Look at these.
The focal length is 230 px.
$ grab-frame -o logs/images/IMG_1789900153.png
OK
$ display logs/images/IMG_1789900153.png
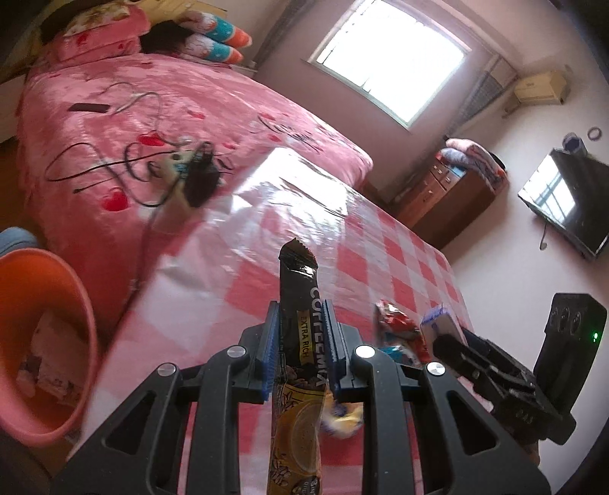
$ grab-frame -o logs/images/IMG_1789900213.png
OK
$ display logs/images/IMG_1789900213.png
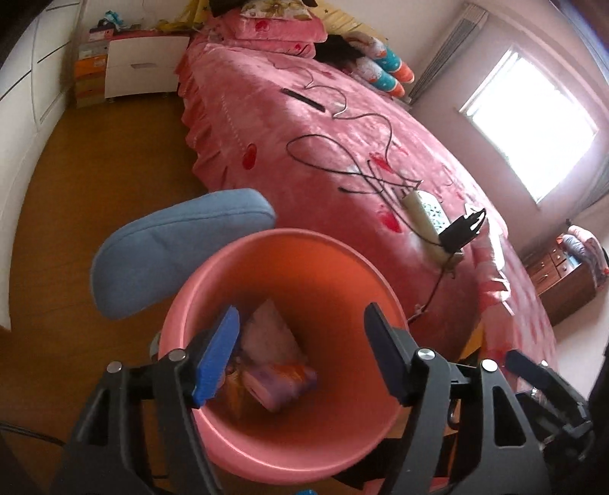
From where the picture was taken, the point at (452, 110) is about 198.3 centimeters away.
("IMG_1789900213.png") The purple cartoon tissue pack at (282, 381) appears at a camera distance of 23.6 centimeters.
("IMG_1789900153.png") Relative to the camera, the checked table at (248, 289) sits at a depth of 20.5 centimeters.
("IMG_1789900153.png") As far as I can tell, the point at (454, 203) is 134.0 centimeters from the camera.
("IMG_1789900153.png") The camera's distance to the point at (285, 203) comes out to 33.3 centimeters.
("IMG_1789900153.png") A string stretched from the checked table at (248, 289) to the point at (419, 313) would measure 28.4 centimeters.
